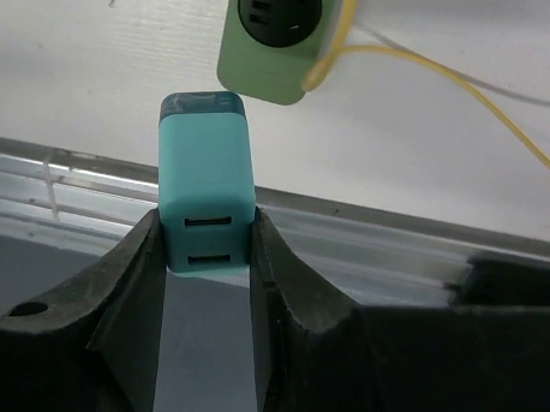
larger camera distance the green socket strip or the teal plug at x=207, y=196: The green socket strip
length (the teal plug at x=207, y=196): 0.05 m
